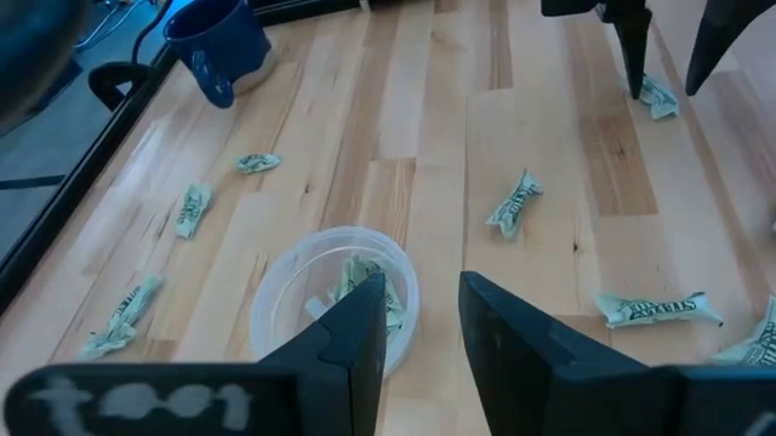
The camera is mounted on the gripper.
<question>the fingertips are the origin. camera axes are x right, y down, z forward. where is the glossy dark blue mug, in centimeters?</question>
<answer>(-20.6, -23.0, 32.1)</answer>
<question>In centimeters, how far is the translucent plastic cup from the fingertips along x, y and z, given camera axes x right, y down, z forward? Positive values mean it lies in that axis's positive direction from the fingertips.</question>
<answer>(-7.3, 2.0, 16.2)</answer>
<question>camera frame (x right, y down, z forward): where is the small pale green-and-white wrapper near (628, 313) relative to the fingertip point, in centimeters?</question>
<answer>(12.9, 3.4, 11.8)</answer>
